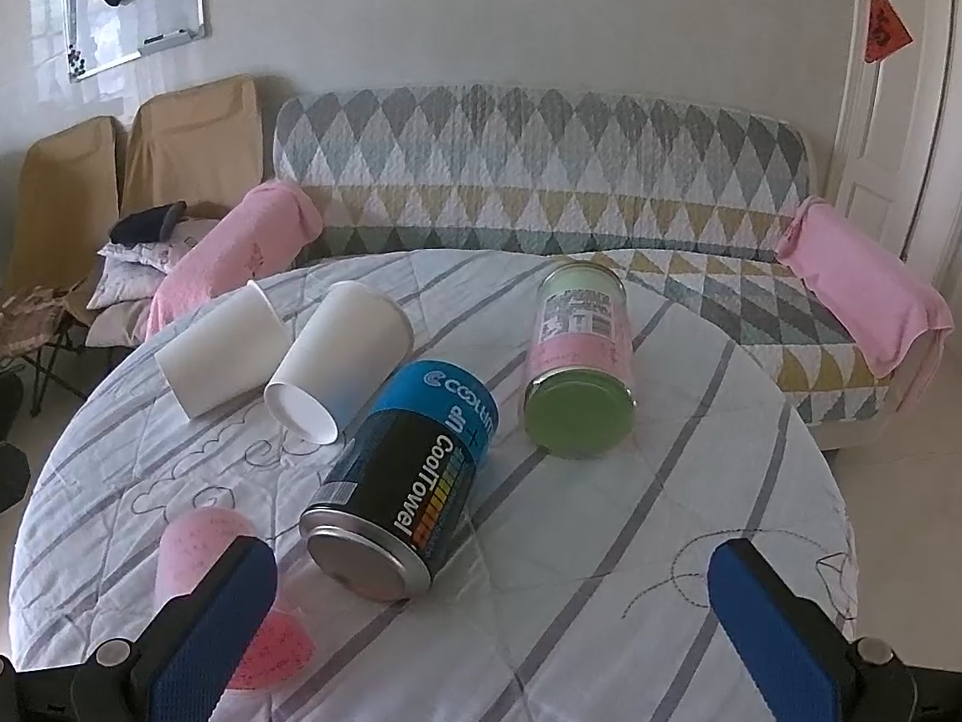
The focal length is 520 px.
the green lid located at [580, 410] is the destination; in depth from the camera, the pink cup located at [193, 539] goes farther
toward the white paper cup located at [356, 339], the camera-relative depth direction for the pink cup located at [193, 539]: farther
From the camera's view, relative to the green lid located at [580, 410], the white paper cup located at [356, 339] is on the left.
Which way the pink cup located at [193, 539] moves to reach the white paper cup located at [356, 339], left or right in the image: right.
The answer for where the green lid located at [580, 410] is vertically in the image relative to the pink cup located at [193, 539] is up.
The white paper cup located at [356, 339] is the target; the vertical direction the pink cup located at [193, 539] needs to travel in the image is up.
